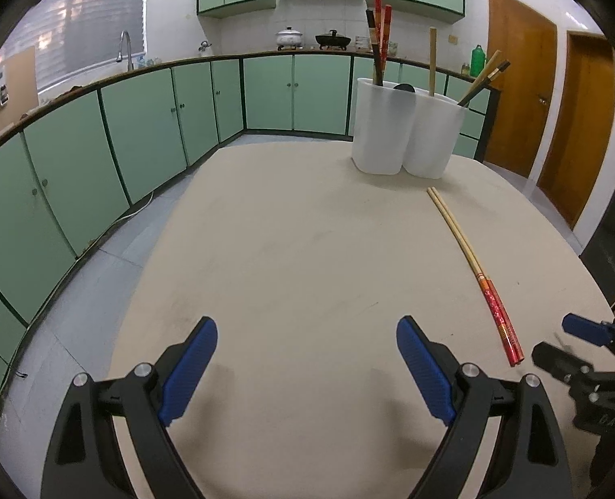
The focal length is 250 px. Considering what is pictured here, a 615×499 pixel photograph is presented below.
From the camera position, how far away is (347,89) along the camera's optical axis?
1.628 meters

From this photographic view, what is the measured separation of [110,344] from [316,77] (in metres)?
2.108

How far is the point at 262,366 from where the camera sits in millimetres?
133

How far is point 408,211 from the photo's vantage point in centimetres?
25.3

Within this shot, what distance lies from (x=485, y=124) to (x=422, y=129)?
6.243 feet

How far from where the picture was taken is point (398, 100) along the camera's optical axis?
233 millimetres

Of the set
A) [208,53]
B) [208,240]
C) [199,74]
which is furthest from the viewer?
[208,53]

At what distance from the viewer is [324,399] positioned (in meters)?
0.118

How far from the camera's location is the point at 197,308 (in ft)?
0.527

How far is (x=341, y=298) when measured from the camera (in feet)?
0.558

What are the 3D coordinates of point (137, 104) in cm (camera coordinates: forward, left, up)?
(89.8, 88.0, 75.8)

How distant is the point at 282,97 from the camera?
71.28 inches

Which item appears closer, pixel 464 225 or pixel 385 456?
pixel 385 456

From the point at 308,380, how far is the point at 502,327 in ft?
0.495

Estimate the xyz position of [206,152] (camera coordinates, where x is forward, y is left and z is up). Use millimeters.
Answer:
(1609, 736, 714)

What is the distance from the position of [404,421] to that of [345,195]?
0.743 feet

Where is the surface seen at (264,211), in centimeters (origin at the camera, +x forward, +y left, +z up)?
(24.5, 4.3, 3.8)

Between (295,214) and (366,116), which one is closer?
(295,214)

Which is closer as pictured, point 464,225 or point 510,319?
point 510,319

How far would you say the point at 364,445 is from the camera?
0.097 metres

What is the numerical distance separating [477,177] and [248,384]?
0.457m

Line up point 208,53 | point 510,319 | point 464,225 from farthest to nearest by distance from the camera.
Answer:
point 208,53 → point 464,225 → point 510,319

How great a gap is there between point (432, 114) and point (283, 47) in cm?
218.3
